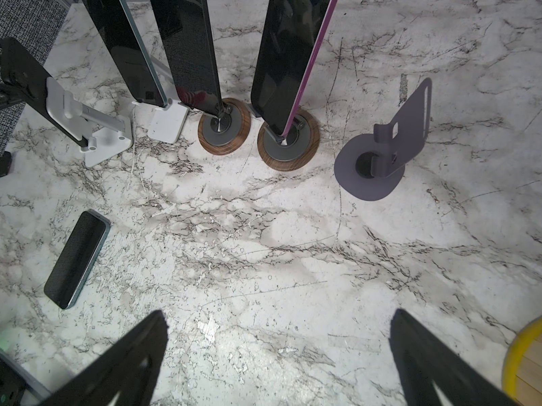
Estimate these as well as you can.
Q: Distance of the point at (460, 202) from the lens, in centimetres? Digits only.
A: 25.8
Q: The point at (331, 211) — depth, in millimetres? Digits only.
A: 300
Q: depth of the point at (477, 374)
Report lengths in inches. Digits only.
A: 2.4
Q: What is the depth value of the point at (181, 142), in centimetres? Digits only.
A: 39.5
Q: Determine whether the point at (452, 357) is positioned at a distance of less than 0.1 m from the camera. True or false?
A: True
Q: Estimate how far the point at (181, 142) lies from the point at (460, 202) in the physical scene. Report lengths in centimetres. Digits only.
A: 41.2
